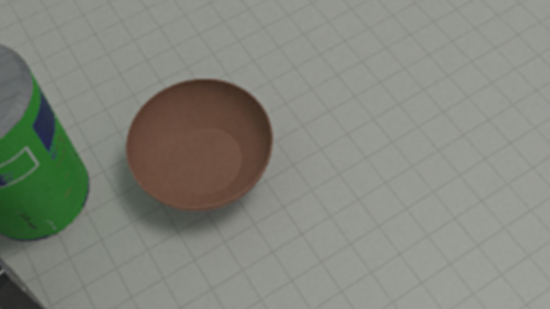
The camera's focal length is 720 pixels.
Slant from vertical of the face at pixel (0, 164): 0°
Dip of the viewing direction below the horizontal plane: 62°
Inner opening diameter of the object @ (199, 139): 88 millimeters
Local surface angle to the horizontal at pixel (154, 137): 43°
